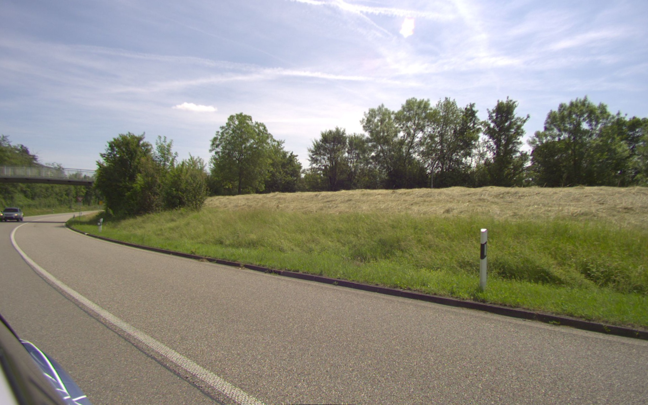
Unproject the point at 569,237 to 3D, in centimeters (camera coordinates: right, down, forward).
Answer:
(560, 78, 753)

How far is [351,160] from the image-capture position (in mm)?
48236

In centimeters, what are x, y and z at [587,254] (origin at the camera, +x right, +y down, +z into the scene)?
(526, 102, 659)

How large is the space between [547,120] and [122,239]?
3650 centimetres

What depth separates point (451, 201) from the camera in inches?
514

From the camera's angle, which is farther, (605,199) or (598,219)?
(605,199)

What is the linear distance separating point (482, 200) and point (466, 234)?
392 cm

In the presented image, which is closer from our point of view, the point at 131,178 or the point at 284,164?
the point at 131,178

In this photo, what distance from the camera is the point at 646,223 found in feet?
25.3

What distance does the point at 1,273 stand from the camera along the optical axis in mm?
8055

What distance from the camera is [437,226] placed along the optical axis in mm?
9742

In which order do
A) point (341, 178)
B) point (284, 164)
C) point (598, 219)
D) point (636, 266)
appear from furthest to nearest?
point (284, 164), point (341, 178), point (598, 219), point (636, 266)

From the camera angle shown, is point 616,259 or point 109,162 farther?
point 109,162

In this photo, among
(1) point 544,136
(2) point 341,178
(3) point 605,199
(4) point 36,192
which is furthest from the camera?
(4) point 36,192

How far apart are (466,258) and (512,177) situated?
100 ft

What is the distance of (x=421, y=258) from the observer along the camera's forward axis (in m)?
8.31

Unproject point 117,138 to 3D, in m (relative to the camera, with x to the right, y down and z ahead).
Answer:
(-21.95, -6.67, 36.78)

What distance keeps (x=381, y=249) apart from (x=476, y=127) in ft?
105

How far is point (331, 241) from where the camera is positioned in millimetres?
11134

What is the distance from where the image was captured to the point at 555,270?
6.44m

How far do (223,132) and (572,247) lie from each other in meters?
39.9

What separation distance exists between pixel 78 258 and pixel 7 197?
2965 inches

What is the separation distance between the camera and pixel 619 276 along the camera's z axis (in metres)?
6.09
